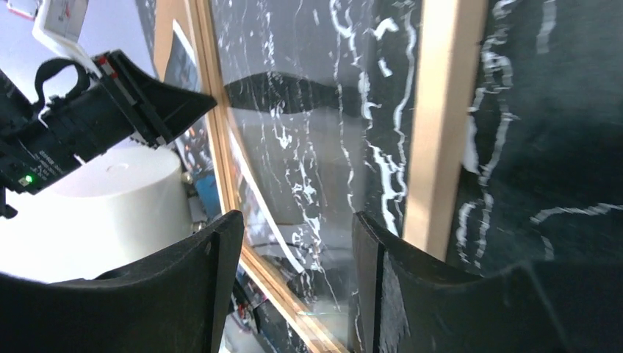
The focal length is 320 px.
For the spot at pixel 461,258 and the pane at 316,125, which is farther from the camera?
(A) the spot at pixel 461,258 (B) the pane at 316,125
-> B
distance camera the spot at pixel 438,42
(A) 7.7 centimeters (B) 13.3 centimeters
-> B
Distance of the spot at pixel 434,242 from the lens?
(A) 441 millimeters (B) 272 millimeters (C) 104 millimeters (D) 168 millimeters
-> D
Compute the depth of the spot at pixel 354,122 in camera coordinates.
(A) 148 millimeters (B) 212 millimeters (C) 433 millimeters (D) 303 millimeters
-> B
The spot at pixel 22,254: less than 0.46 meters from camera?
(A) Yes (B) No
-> B
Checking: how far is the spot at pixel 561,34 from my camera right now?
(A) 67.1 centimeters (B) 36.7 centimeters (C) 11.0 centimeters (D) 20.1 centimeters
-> C
